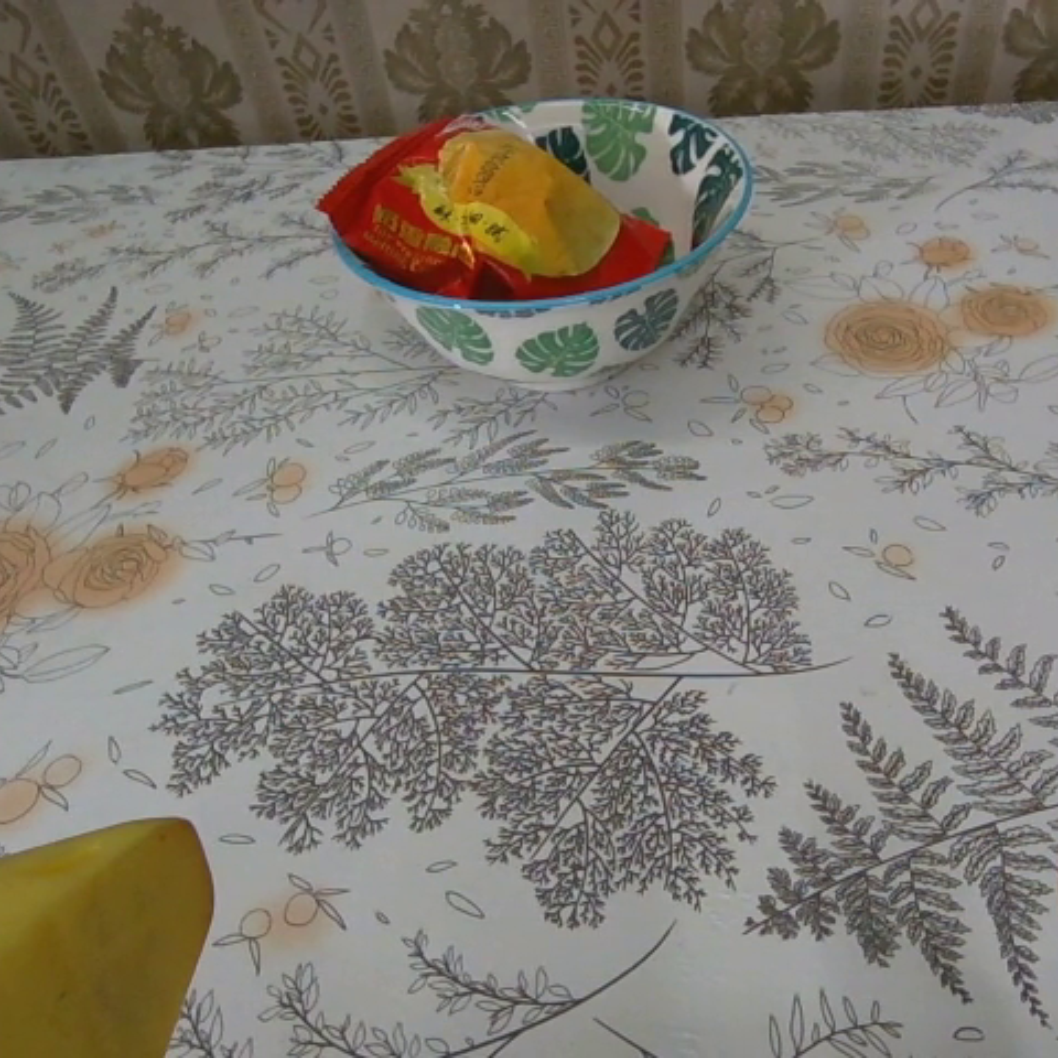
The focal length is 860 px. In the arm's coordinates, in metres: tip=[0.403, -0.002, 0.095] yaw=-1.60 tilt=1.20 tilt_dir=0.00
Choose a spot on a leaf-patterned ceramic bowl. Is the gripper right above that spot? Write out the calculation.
Leaf-patterned ceramic bowl: pixel (576, 331)
Spot straight below the gripper: (668, 1044)
Offset right in the picture ~ -0.016 m
Offset up in the picture ~ 0.155 m
Picture right, in the arm's axes = (cos(yaw), sin(yaw)) = (cos(-1.60), sin(-1.60)) = (-0.029, -1.000)
Picture up, in the arm's axes = (-sin(yaw), cos(yaw)) = (1.000, -0.029)
Move = offset right * picture right + offset up * picture up = -0.016 * (-0.029, -1.000) + 0.155 * (1.000, -0.029) = (0.155, 0.012) m
Goal = tip + move = (0.403, -0.002) + (0.155, 0.012) = (0.558, 0.010) m
Length of the move = sqrt(0.155**2 + 0.012**2) = 0.155 m
Lined up (within 0.02 m)? 0.155 >= 0.02, so no
